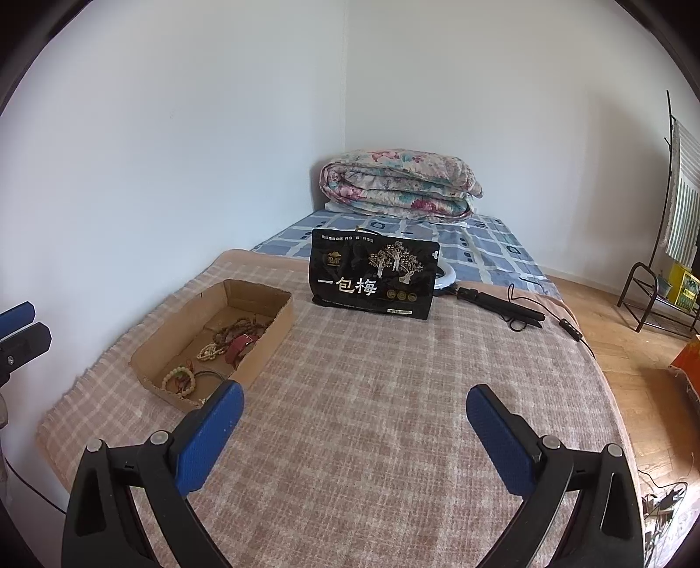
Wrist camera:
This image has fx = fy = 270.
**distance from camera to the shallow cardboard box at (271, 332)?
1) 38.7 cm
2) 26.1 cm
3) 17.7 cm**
1)

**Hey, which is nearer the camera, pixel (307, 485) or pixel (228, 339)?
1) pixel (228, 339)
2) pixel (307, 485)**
2)

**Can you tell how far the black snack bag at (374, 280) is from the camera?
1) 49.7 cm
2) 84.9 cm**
1)

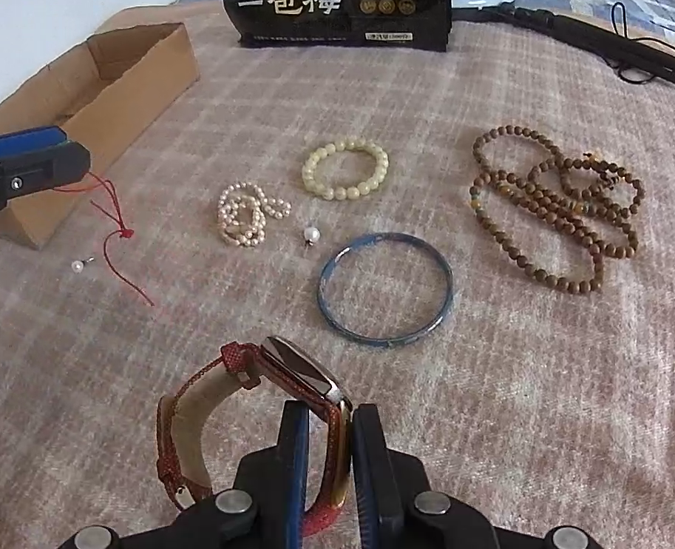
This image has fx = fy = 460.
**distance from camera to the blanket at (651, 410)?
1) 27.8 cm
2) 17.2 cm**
2)

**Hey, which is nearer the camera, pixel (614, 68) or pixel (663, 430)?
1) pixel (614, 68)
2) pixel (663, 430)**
2)

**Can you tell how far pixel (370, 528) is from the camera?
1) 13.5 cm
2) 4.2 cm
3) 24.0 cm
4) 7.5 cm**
4)

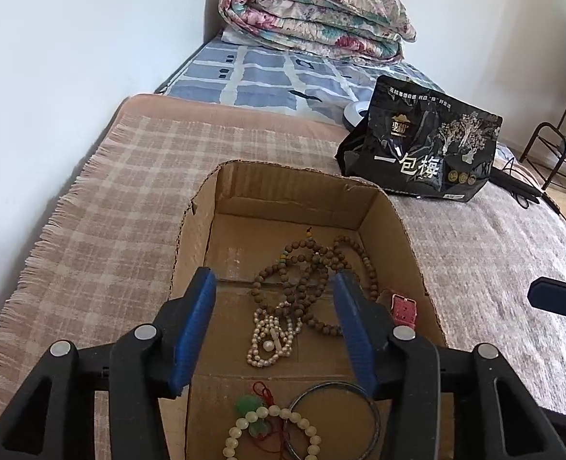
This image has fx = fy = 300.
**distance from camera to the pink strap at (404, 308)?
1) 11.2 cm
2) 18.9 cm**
2)

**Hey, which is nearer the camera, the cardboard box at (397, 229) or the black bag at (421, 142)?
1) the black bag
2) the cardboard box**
2)

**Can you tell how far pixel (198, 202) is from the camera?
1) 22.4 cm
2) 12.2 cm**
1)

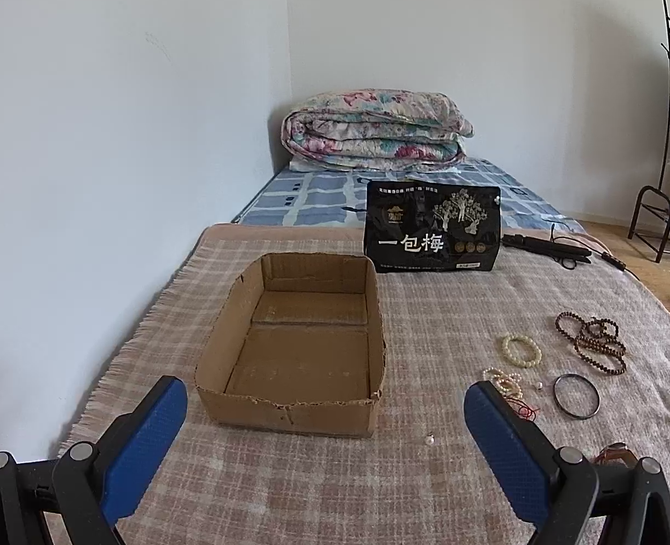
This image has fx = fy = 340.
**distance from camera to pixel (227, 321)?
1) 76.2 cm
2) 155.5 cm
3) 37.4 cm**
3)

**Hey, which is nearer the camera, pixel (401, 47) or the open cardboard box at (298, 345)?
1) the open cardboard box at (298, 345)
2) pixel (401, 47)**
1)

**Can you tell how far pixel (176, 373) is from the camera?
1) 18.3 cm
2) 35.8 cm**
2)

